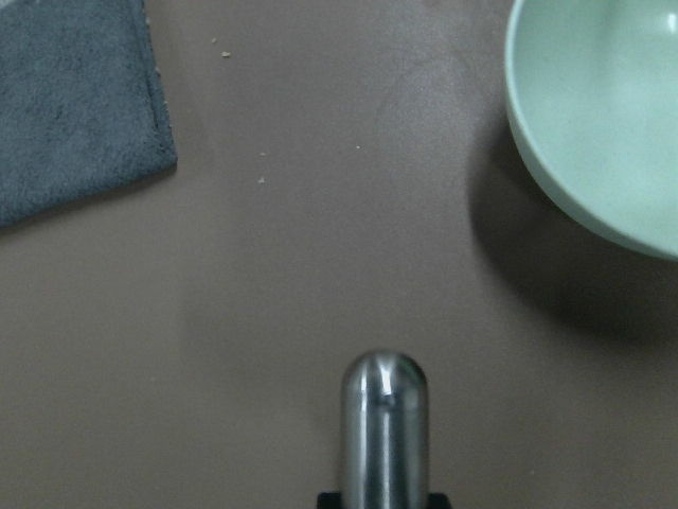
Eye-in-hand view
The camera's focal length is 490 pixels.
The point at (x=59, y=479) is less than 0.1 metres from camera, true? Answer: No.
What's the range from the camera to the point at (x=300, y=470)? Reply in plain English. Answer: Roughly 0.203 metres from the viewpoint.
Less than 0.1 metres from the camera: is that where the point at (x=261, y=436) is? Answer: No.
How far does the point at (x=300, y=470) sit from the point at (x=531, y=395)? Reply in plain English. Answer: I get 0.099 metres.
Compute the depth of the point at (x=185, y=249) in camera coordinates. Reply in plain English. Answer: Roughly 0.225 metres from the viewpoint.
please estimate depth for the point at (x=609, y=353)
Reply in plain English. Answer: Approximately 0.196 metres.
